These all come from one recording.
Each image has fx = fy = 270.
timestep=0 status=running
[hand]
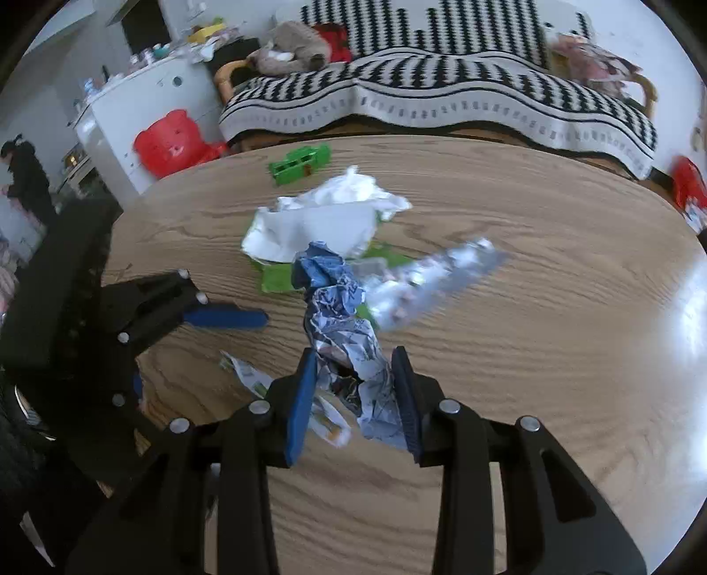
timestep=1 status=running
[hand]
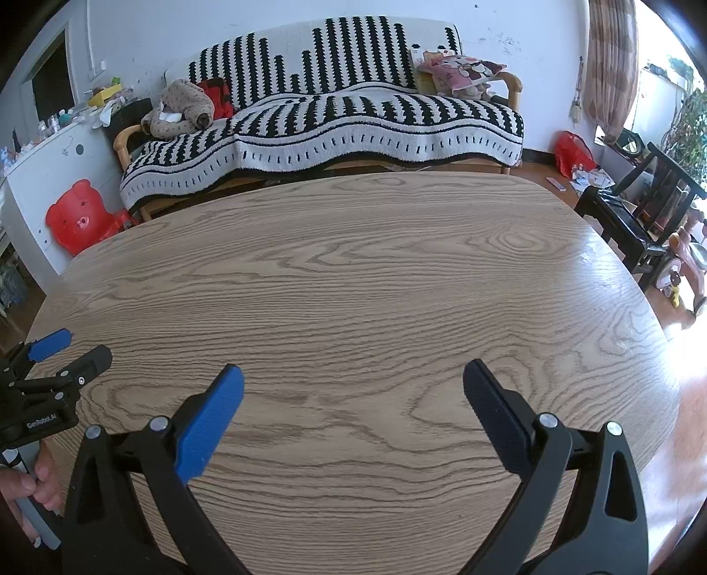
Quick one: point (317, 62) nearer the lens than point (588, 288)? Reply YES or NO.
NO.
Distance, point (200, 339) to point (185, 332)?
Approximately 2.6 cm.
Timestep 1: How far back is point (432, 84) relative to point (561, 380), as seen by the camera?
Approximately 77.4 cm.
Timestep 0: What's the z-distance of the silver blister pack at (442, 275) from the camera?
Approximately 19.3 cm.
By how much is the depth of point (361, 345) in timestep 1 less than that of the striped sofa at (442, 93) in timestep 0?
36.6 cm.
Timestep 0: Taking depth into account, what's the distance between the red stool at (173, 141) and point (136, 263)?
Approximately 103.5 cm.
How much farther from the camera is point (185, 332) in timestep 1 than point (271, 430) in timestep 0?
17.1 cm.
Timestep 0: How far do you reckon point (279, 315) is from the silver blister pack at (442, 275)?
Approximately 12.5 cm.
